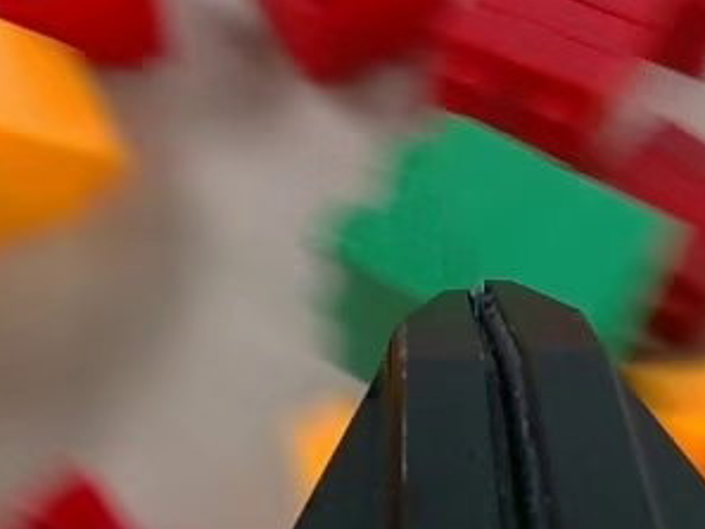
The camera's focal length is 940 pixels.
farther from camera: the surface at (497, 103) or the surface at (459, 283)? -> surface at (497, 103)
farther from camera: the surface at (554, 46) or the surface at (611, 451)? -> surface at (554, 46)
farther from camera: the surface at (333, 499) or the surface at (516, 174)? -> surface at (516, 174)
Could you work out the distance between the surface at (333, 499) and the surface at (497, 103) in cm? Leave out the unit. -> 10.0
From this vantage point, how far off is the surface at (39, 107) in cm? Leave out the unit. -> 14.7
